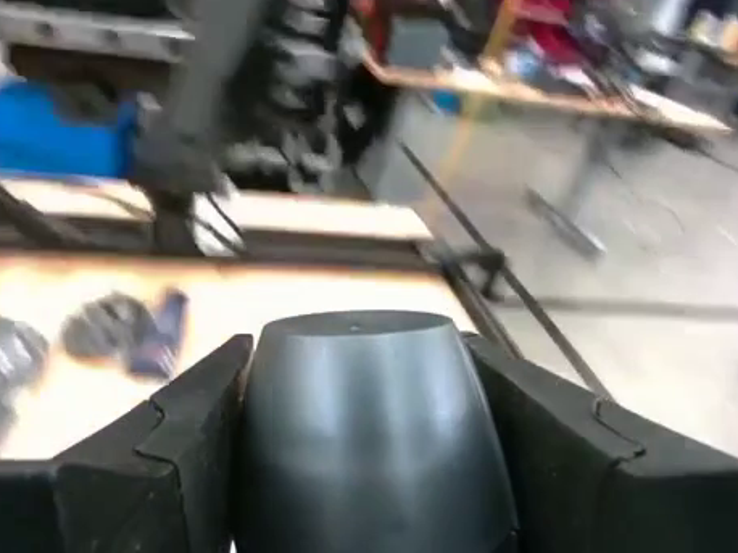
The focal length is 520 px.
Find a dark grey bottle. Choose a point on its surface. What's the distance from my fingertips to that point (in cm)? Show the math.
Where the fingertips would meet: pixel (351, 354), depth ≈ 10.9 cm
Dark grey bottle: pixel (358, 408), depth ≈ 7.1 cm
Forward = object depth - fingertip depth = 7.1 - 10.9 = -3.8 cm
Right of the fingertips ≈ -0.3 cm
Down from the fingertips ≈ 0.1 cm
Total distance = √(forward² + right² + down²) = √((-3.8)² + (-0.3)² + 0.1²) = 3.8 cm
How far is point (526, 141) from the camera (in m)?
4.29
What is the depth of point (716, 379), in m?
2.04
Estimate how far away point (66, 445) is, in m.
0.40
